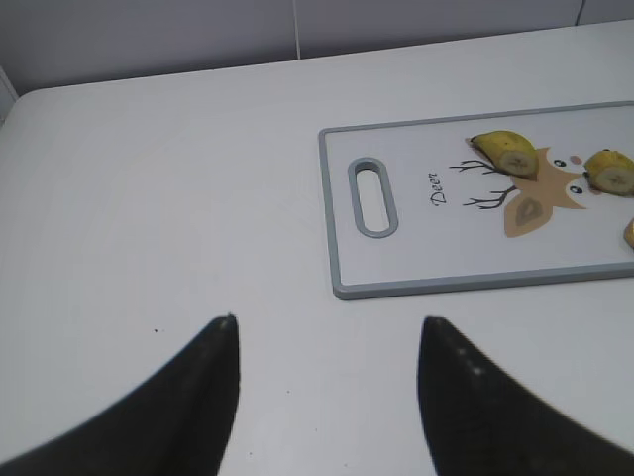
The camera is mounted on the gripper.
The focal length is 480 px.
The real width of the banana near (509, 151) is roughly 38 mm.
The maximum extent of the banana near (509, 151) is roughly 71 mm.
